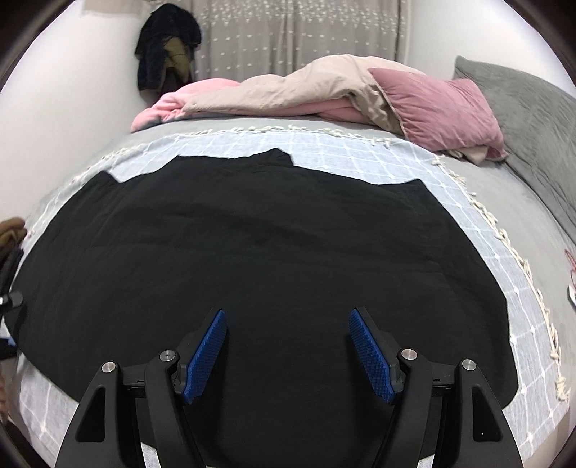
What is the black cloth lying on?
A bed
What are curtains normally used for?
Covering a window
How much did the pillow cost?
The photo can't show what the pillow cost.
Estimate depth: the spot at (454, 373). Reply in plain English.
Maybe 0.060 m.
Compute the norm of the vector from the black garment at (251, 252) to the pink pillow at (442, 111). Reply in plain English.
0.824 m
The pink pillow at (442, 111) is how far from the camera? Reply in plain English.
It's about 0.524 m away.
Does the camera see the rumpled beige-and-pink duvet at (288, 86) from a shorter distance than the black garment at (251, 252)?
no
